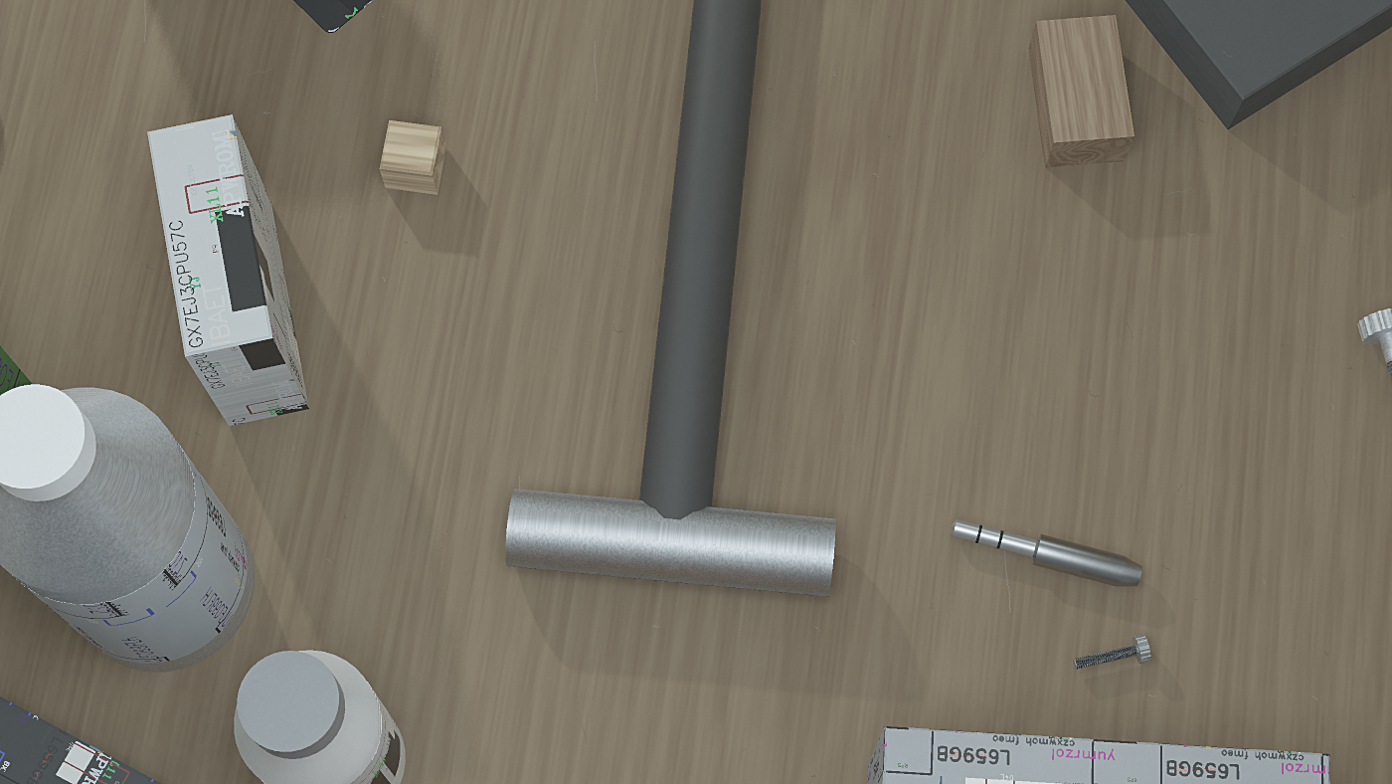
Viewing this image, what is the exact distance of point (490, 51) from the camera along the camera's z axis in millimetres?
875

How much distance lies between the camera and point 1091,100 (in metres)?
0.844

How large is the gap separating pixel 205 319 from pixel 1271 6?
0.394 m

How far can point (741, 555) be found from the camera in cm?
78.9

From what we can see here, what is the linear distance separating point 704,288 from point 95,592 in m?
0.239

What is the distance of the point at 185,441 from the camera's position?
82.8 cm

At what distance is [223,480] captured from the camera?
82.3 centimetres

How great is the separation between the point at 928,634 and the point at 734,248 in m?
0.151

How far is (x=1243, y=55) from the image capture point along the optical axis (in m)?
0.844

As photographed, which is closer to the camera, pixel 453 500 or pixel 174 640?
pixel 174 640

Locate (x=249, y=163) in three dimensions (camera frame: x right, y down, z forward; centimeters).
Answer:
(-15.3, -7.8, 80.4)

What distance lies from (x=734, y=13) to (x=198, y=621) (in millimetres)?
288

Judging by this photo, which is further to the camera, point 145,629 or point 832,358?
point 832,358

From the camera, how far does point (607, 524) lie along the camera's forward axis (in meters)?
0.791

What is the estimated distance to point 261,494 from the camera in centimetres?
82.2

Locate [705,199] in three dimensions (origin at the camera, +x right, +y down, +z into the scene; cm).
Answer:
(0.3, -6.8, 82.9)

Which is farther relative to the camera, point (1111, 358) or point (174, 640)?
point (1111, 358)

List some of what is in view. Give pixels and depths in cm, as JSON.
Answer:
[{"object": "block", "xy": [1080, 91], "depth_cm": 84.5}, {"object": "bolt", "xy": [1122, 653], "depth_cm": 79.7}]
